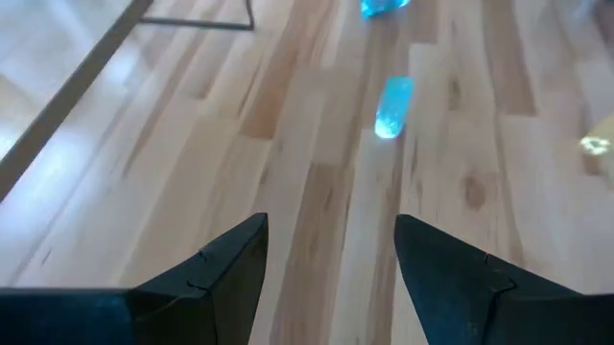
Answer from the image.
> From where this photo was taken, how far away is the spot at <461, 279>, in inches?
2.7 in
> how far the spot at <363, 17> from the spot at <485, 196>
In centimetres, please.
28.1 cm
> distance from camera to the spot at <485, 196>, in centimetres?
27.2 cm
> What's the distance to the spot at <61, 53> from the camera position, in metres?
0.179 m
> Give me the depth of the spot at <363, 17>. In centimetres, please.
41.2 cm
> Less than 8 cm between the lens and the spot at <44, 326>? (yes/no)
yes
